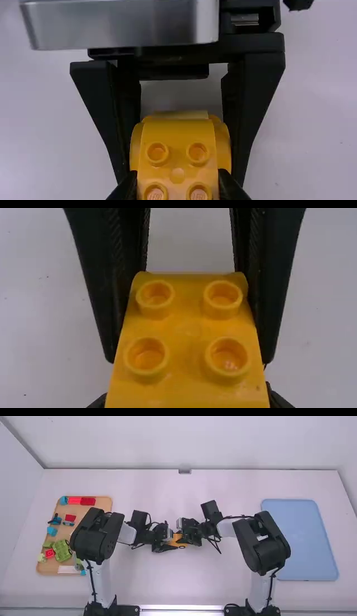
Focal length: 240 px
Say the move that gets the fingers lined up with the yellow assembly at column 186, row 384.
1 millimeter left; 36 millimeters up.
